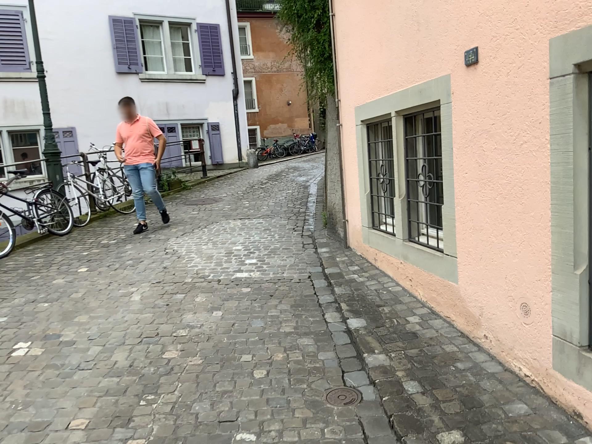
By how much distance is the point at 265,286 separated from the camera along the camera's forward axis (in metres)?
3.97

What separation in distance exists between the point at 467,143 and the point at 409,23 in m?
0.98

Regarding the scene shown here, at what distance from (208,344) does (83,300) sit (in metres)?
1.42

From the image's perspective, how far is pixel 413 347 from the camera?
2779mm

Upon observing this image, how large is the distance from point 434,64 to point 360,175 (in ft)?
5.25

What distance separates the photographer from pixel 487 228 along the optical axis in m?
2.49

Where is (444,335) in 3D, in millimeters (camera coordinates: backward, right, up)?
(-2865, 893, -660)

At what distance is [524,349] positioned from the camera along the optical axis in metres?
2.31

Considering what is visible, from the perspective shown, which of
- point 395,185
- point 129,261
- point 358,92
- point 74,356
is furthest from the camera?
point 129,261

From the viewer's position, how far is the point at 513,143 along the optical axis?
223 centimetres

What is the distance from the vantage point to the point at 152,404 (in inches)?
96.0

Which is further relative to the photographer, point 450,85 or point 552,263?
point 450,85

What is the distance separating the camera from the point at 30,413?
2396 millimetres

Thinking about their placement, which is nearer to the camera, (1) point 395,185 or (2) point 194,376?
(2) point 194,376

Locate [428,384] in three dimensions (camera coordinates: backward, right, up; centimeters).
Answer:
(-241, 67, -79)

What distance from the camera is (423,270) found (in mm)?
3260

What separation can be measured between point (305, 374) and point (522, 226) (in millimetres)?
1340

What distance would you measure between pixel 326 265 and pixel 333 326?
46.8 inches

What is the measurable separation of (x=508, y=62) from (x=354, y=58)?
6.70 feet

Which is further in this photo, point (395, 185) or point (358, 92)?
point (358, 92)

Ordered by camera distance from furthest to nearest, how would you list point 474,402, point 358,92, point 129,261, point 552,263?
point 129,261, point 358,92, point 474,402, point 552,263

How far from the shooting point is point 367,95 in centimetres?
385

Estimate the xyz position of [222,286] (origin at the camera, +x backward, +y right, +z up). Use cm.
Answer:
(-403, -57, -53)
